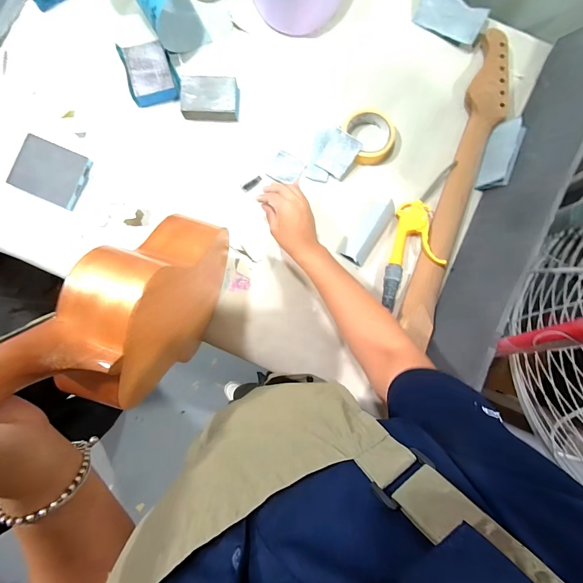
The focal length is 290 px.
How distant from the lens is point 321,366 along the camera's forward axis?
50.1 centimetres

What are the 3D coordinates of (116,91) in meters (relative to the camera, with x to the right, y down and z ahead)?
(-0.323, -0.368, 0.540)

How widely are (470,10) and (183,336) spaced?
74.9cm

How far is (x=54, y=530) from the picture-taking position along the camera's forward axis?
21.9cm

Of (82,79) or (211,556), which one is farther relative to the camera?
(82,79)

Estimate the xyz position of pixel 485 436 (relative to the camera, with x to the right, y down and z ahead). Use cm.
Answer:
(14.7, 11.0, 22.2)

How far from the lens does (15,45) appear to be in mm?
542

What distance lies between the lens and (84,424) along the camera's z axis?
109.1 centimetres

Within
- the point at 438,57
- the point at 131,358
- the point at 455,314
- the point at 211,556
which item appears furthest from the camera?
the point at 438,57

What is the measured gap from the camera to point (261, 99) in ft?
1.837

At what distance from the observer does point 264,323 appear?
1.643 feet

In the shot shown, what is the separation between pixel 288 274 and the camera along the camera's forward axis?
1.685 feet

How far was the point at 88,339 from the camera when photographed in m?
0.239

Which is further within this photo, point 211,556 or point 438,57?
point 438,57

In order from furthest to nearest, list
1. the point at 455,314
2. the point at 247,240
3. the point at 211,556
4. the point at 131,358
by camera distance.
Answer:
the point at 247,240
the point at 455,314
the point at 131,358
the point at 211,556

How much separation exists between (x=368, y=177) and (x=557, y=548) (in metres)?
0.521

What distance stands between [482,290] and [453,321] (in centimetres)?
6.1

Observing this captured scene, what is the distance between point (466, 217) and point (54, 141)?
74.9 centimetres

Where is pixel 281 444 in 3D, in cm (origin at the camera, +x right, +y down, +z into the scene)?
(-0.7, 11.1, 21.3)

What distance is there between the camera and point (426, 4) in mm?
550

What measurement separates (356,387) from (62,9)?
0.887 m

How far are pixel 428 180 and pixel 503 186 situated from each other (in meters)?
0.119

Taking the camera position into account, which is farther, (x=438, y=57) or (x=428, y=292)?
(x=438, y=57)
